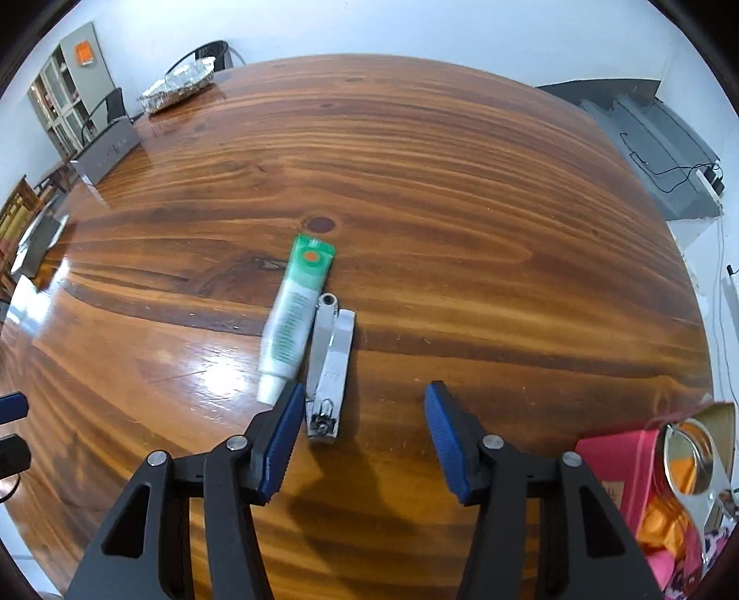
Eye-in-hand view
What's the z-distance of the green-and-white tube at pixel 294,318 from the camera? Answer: Around 0.141 meters.
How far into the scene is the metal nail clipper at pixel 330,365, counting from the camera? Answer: The depth is 0.130 meters.
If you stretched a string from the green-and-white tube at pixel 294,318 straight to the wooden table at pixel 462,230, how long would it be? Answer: Roughly 0.122 meters in a straight line.
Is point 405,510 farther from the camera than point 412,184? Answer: nope
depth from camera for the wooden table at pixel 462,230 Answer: I'd say 0.176 meters.
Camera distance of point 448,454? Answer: 0.084 meters, roughly.
